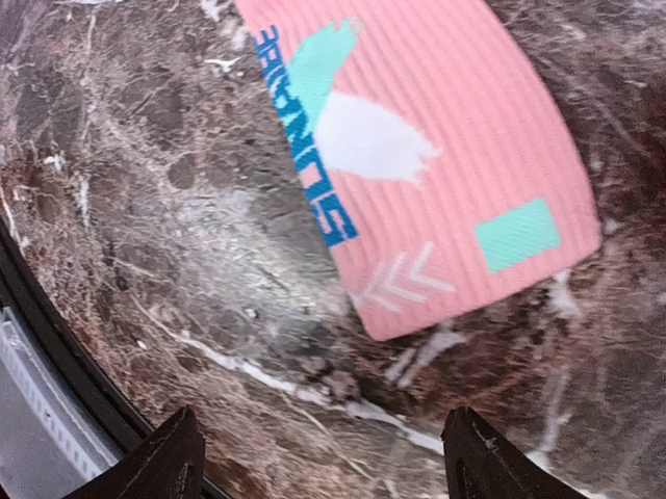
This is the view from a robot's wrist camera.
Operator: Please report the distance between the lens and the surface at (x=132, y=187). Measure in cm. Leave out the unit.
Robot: 15.5
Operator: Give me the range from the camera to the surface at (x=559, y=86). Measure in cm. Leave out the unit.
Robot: 9.5
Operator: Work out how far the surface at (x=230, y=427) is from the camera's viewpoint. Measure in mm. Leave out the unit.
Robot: 146
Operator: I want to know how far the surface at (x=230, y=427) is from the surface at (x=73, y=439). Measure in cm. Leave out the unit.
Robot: 16.1
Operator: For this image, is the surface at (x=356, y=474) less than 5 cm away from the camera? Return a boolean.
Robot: false
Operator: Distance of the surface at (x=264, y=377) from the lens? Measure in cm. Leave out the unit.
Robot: 13.8
